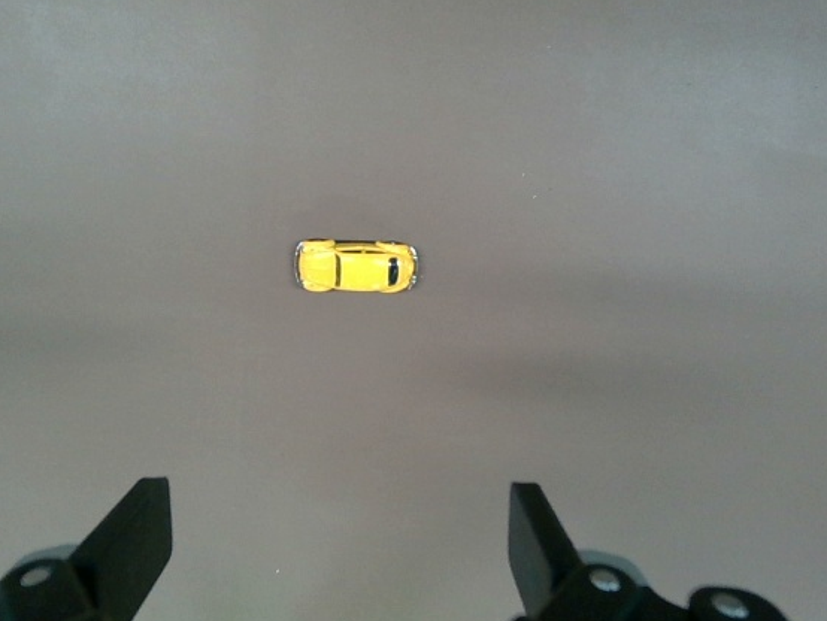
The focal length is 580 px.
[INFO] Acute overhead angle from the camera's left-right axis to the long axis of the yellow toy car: 1°
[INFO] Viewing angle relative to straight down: 16°
